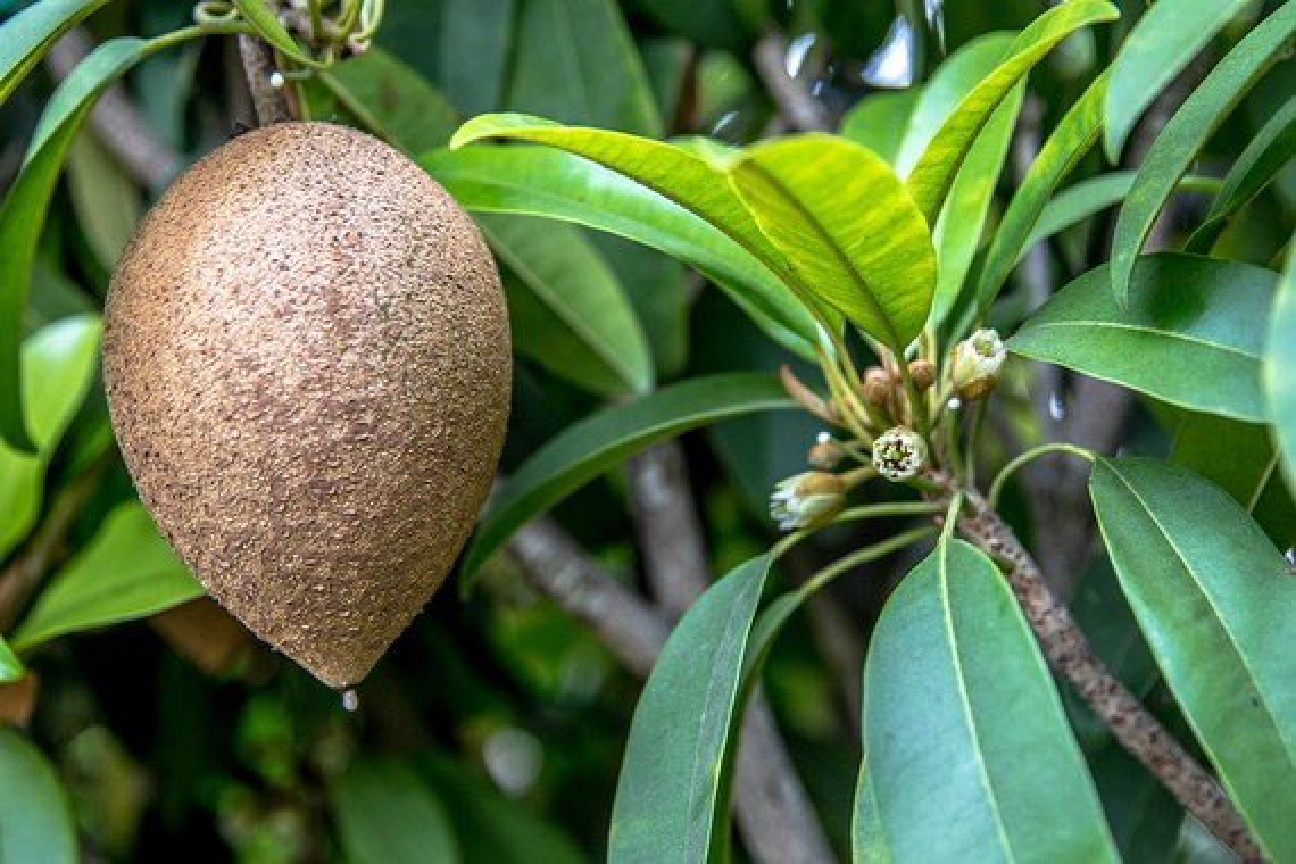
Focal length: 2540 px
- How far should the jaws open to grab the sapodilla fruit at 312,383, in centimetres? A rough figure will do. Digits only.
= 6
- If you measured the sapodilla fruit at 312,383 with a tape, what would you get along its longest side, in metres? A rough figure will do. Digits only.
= 0.08
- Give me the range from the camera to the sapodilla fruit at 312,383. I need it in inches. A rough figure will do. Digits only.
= 14
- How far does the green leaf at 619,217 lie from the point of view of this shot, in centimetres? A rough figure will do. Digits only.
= 42
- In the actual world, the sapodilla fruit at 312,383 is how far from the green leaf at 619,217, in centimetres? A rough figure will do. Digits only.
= 8
